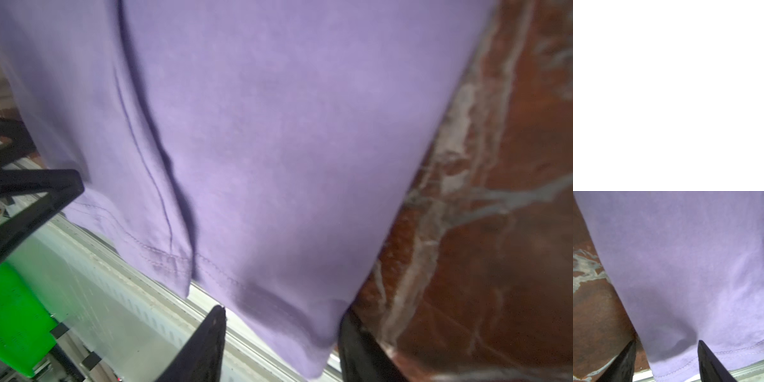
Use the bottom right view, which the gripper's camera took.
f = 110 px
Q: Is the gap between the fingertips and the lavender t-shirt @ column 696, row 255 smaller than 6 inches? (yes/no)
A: yes
